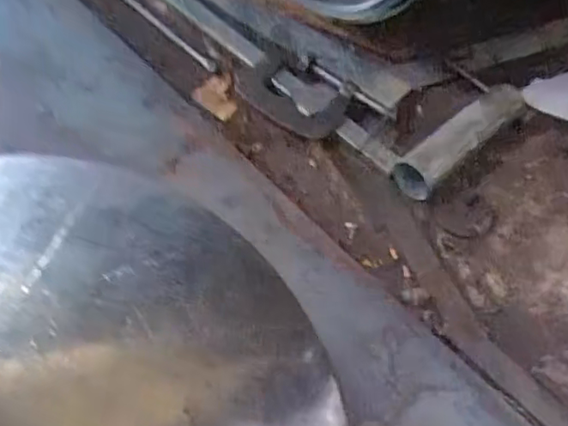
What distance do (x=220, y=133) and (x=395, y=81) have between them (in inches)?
20.67

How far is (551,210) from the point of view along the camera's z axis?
1.51 metres

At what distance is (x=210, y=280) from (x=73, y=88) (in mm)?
739

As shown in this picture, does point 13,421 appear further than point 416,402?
No

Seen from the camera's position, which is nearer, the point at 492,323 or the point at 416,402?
the point at 416,402

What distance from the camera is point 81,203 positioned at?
126.2cm

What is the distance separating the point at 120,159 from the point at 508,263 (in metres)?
0.99

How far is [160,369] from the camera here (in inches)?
41.54

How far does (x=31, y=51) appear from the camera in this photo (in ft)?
5.65

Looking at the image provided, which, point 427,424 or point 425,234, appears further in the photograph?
point 425,234

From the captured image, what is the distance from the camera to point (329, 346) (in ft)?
4.10

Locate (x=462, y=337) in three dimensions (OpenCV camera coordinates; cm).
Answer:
(40.1, 28.1, 131.9)

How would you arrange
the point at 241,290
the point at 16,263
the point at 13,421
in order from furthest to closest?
the point at 241,290
the point at 16,263
the point at 13,421

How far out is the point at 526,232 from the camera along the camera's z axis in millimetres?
1471

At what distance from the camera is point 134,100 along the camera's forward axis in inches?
59.41

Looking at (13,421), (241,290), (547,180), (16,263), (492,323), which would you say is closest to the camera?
(13,421)

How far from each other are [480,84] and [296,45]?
1.867 feet

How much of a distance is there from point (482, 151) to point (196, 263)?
802 mm

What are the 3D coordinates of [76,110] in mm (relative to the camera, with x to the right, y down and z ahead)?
(-559, -276, 1579)

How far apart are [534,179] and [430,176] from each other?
323 mm

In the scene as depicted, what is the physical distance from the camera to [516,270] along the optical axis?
1435 millimetres

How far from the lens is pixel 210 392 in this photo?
3.572 feet

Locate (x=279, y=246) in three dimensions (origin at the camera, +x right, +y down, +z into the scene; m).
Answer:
(-0.011, 0.080, 1.426)
